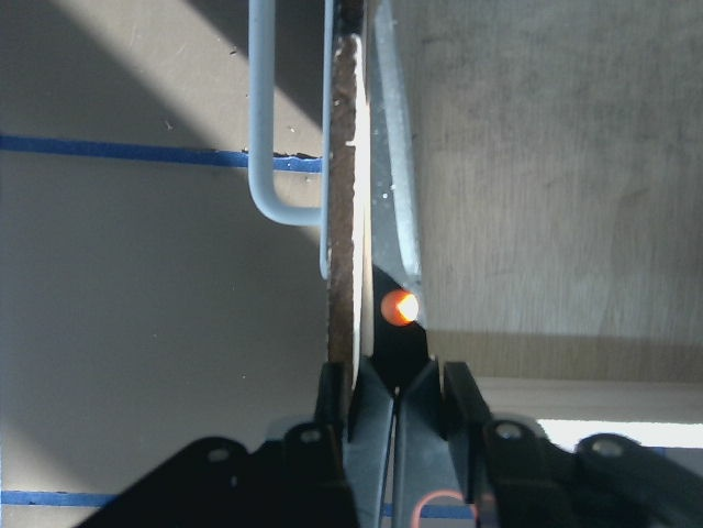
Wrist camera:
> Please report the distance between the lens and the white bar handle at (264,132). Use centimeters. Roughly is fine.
20
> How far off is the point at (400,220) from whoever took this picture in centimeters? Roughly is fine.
15
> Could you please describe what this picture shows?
A dark two-fingered gripper reaches toward the edge of an upright panel with a pale bar handle, above a greyish surface marked with blue lines.
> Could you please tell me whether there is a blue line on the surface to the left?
Yes, there is.
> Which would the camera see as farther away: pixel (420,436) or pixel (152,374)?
pixel (152,374)
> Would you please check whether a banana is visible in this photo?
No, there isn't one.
